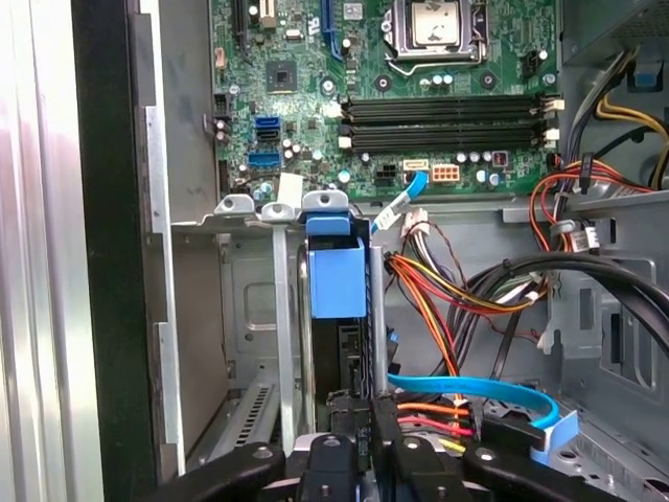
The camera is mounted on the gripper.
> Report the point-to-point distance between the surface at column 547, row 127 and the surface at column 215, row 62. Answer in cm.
23.9
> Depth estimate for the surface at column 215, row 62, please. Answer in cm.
29.7
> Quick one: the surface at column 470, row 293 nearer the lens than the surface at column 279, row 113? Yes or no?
yes
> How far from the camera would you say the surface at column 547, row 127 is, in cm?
28.3
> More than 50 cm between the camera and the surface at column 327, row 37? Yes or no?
no
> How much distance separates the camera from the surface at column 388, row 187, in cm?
30.3
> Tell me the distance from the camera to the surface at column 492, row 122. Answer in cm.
29.9
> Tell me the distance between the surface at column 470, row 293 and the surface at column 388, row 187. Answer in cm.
10.0
